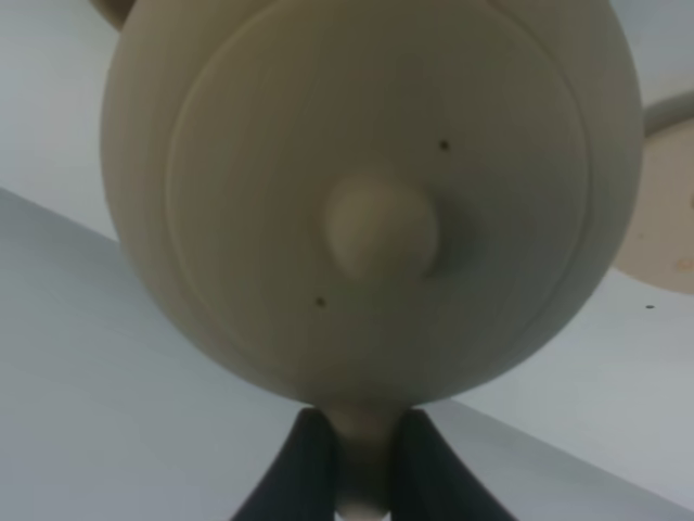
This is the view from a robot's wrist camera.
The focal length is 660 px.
Find the squat round beige-tan matte teapot. Give the pixel, then the depth in cm.
=> (x=369, y=195), 9.0 centimetres
How far is the spot at pixel (x=293, y=28) from the spot at pixel (x=356, y=162), in cm?
=> 1.9 centimetres or so.
